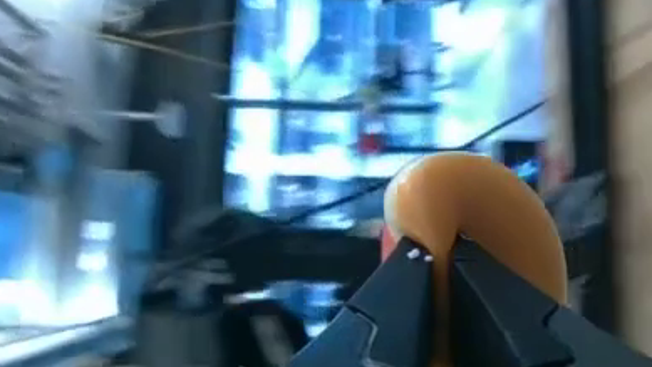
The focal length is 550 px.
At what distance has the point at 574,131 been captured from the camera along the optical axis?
57.6 cm

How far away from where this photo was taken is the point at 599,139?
0.527 meters

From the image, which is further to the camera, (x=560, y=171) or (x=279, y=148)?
(x=279, y=148)

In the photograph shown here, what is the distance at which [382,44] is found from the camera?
429.3 cm

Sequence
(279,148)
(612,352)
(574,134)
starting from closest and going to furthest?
(612,352), (574,134), (279,148)

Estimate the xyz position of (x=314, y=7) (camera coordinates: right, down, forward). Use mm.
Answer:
(-81, -1414, 4406)

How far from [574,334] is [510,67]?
11.232 feet

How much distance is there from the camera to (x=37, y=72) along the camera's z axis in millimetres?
3335

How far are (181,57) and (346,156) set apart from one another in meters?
1.500

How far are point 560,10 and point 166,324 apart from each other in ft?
1.781

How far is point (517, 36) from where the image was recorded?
3.102m

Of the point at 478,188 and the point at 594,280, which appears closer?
the point at 478,188

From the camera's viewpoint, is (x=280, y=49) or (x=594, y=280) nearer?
(x=594, y=280)

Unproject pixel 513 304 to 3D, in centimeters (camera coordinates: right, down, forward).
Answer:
(2.6, 1.7, 7.3)

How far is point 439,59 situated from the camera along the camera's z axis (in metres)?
4.232

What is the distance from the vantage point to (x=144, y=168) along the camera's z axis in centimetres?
431.5

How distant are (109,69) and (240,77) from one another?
91.7 centimetres

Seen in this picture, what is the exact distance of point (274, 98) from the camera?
14.197ft

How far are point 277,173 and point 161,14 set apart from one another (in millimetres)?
1569

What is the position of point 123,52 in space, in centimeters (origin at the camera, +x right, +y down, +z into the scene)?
(-150.2, -98.5, 428.9)

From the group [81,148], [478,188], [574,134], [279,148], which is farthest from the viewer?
[279,148]

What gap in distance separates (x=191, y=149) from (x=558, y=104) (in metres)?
3.906

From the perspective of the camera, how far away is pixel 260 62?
4373mm
